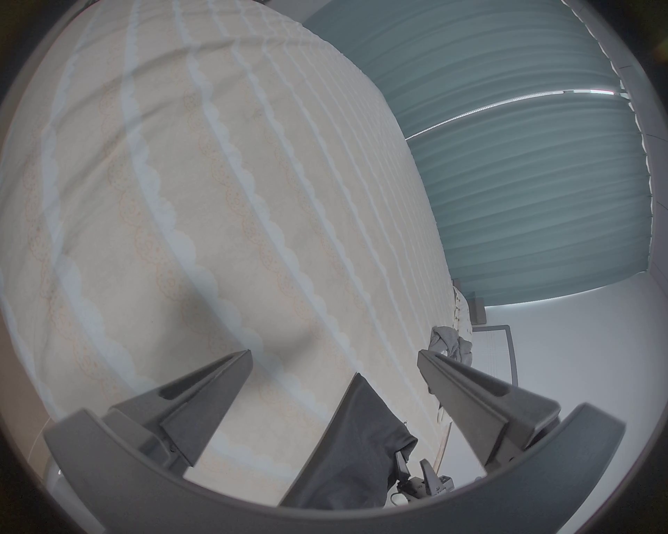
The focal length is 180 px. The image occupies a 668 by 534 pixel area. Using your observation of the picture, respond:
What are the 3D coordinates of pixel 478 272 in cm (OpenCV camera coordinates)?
(133.3, 4.9, 137.1)

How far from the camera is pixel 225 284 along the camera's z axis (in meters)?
0.122

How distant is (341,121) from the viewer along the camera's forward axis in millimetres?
306

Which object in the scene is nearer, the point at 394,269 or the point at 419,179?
the point at 394,269

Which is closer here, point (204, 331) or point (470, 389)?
point (470, 389)

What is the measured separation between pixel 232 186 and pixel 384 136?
62.6 cm

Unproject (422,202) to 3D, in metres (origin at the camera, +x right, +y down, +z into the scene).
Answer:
(0.460, -0.333, 0.834)

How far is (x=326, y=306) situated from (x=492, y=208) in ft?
5.214

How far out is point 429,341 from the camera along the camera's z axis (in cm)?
51.2

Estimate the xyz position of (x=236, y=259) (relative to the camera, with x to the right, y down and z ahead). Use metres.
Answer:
(-0.076, -0.006, 0.132)

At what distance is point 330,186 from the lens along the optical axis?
0.239m

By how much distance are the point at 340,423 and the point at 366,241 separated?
257mm

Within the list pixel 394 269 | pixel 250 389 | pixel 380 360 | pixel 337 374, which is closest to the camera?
pixel 250 389

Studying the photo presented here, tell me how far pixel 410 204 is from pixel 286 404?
0.651 metres

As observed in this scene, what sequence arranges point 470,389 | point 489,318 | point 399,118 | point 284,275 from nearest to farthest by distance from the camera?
point 470,389
point 284,275
point 399,118
point 489,318

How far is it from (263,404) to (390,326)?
246mm

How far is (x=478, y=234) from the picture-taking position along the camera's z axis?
122.7cm

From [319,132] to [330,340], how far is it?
0.975 ft

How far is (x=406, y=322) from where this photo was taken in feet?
1.218

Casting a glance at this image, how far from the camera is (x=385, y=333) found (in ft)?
0.959

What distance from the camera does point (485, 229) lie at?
3.856 feet

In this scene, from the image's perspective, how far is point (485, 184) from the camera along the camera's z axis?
101.5 centimetres

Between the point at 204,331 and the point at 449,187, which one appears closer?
the point at 204,331
